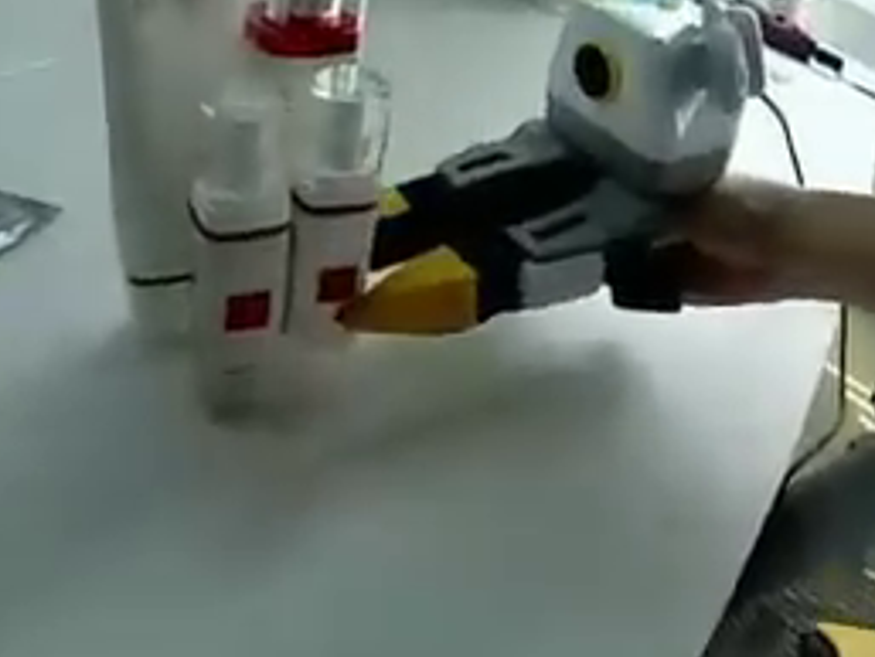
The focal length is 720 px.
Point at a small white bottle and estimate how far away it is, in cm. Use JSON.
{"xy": [240, 195], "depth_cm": 20.7}
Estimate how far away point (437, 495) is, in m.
0.250
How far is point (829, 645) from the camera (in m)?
0.090
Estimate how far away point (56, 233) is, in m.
0.332
